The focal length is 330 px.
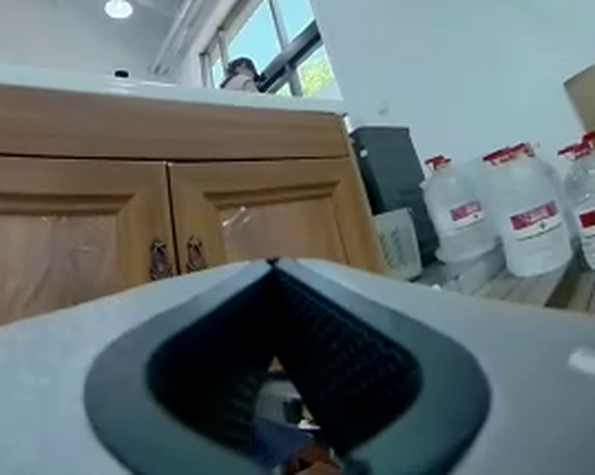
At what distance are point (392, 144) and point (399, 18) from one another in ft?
4.325

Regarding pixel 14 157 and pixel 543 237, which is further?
pixel 543 237

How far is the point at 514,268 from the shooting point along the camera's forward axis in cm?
135.3

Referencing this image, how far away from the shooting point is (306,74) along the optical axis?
3.844 metres

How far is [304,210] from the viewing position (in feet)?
1.436

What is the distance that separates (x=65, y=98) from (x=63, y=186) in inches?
3.58

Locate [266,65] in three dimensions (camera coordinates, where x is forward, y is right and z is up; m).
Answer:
(4.378, -0.429, 2.476)

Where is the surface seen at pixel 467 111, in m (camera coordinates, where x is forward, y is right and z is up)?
(2.198, 1.265, 0.826)

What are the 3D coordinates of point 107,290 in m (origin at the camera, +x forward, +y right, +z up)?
(0.290, -0.168, -0.058)

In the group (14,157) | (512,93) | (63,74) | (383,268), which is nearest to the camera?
(14,157)

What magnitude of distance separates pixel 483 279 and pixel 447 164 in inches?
23.79

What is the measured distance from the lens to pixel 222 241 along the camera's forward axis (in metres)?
0.362

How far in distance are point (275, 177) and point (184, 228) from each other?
13.2cm

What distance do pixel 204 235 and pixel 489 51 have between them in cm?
245.5

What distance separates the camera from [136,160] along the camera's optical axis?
308mm

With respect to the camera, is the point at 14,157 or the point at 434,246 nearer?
the point at 14,157

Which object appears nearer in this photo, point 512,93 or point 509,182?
point 509,182

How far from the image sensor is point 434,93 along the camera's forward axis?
2.358 metres

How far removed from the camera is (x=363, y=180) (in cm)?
196.1

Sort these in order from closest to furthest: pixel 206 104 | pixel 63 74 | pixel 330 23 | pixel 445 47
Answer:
pixel 63 74
pixel 206 104
pixel 445 47
pixel 330 23

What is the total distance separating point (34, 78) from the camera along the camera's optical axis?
0.800 ft

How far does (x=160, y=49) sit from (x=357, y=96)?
17.296ft

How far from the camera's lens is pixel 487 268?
4.907ft
